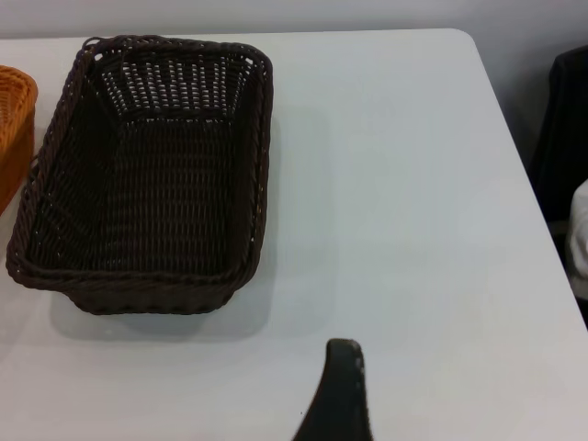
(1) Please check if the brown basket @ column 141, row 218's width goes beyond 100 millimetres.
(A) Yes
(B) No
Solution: (A)
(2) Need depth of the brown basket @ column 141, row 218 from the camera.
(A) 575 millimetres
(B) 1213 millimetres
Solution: (A)
